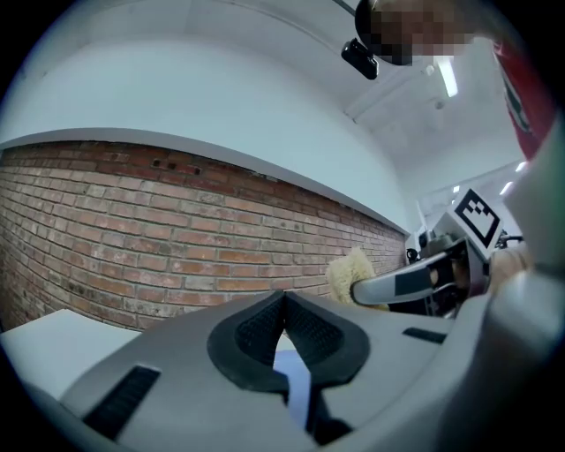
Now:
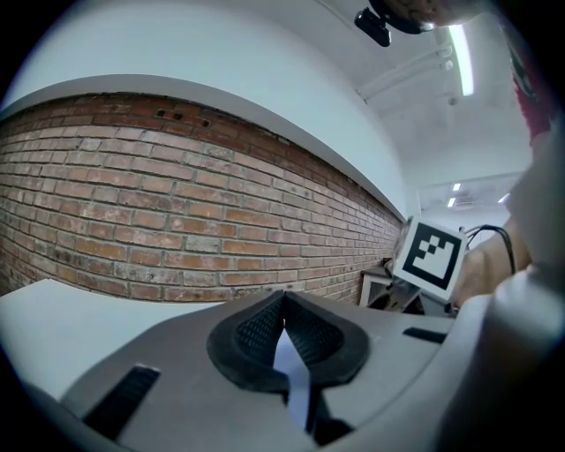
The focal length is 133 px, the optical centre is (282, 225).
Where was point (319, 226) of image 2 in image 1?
[311, 256]
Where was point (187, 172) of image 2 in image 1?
[183, 219]
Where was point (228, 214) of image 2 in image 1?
[221, 255]
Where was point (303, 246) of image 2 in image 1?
[296, 278]
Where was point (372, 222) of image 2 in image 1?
[369, 241]
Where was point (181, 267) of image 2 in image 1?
[182, 303]
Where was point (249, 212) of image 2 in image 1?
[240, 251]
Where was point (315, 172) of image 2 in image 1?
[305, 204]
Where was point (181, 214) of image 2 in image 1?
[179, 257]
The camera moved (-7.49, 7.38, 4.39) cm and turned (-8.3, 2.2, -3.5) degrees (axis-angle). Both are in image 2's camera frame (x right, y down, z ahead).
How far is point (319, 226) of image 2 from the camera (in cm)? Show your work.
Same point in image 1: (311, 256)
Lens distortion: small
Without the rotation = (311, 256) rotated by (8.3, -2.2, 3.5) degrees = (304, 238)
Shift in x = 304 - 319 = -15 px
Pixels from centre = 304 - 282 = 22 px
Depth = (focal length * move right - pixels from centre * move ahead) / shift = (133 * (-7.49) - 22 * 4.39) / (-15) = (-996.17 - 96.58) / (-15) = -1092.75 / (-15) = 72.8 cm
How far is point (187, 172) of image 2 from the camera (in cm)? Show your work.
Same point in image 1: (183, 219)
Lens distortion: too large to triangulate
Depth: about 39.3 cm
